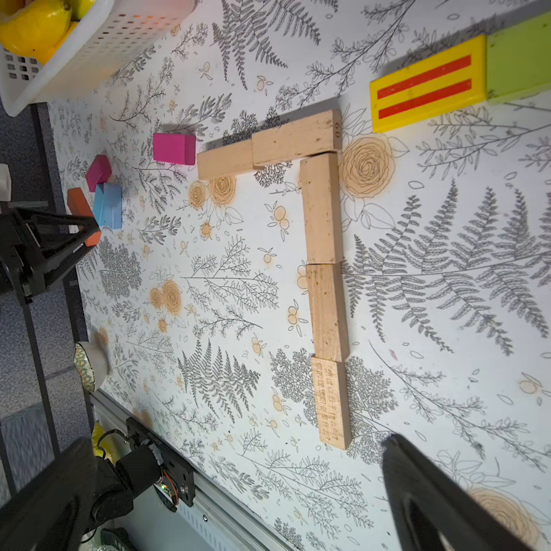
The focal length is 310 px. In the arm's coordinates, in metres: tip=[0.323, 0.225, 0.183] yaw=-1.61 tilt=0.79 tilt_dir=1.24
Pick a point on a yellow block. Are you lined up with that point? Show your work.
Yellow block: at (441, 85)
Going straight down, the gripper lands at: (412, 307)
Error right in the picture ≈ 0.002 m
Error up in the picture ≈ 0.127 m
Picture right, in the arm's axes = (cos(yaw), sin(yaw)) = (cos(-1.61), sin(-1.61)) = (-0.039, -0.999)
Picture up, in the arm's axes = (-sin(yaw), cos(yaw)) = (0.999, -0.039)
Move = error right × picture right + error up × picture up = 0.002 × (-0.039, -0.999) + 0.127 × (0.999, -0.039) = (0.127, -0.007) m
New position = tip + move = (0.323, 0.225) + (0.127, -0.007) = (0.450, 0.218) m
Length of the move = √(0.127² + (-0.007)²) = 0.127 m
Lined up (within 0.02 m)? 0.127 ≥ 0.02, so no
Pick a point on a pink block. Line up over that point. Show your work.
Pink block: at (174, 146)
Going straight down, the gripper lands at: (412, 307)
Error right in the picture ≈ -0.246 m
Error up in the picture ≈ 0.117 m
Picture right, in the arm's axes = (cos(yaw), sin(yaw)) = (cos(-1.61), sin(-1.61)) = (-0.039, -0.999)
Picture up, in the arm's axes = (-sin(yaw), cos(yaw)) = (0.999, -0.039)
Move = error right × picture right + error up × picture up = -0.246 × (-0.039, -0.999) + 0.117 × (0.999, -0.039) = (0.126, 0.241) m
New position = tip + move = (0.323, 0.225) + (0.126, 0.241) = (0.449, 0.466) m
Length of the move = √(0.126² + 0.241²) = 0.272 m
Lined up to begin with (within 0.02 m)? 0.272 ≥ 0.02, so no
